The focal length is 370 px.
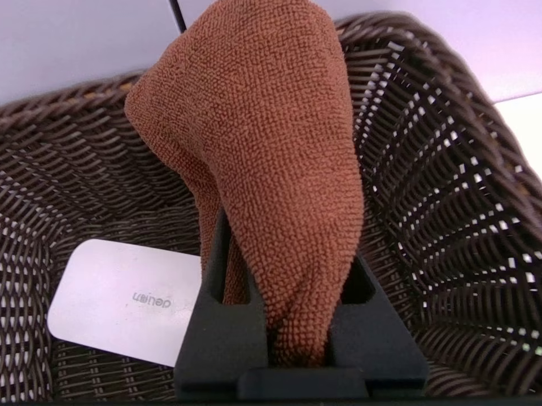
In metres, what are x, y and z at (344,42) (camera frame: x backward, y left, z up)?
(-0.189, -0.037, 0.083)

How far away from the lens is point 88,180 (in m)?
0.229

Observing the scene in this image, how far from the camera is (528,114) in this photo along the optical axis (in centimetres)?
28.3

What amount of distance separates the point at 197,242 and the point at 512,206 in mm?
175

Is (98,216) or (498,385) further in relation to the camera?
(98,216)

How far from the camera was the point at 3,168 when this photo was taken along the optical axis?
7.98 inches

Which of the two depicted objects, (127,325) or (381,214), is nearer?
(127,325)

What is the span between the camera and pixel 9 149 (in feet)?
0.644

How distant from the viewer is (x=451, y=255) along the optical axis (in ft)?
0.623

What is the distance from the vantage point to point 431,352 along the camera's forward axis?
19.1cm

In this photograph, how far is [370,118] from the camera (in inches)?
8.83

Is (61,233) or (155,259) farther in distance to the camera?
(61,233)

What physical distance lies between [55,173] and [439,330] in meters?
0.241

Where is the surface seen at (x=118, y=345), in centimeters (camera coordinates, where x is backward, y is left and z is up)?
(-18.8, 8.1, -7.6)

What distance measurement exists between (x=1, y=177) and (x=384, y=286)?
0.242 m

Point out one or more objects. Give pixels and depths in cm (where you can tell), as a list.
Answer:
- rust-brown cloth (274, 169)
- white card (122, 299): 19.6 cm
- basket (450, 169): 18.0 cm

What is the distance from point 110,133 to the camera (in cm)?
20.1

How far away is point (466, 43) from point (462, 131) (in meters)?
0.092
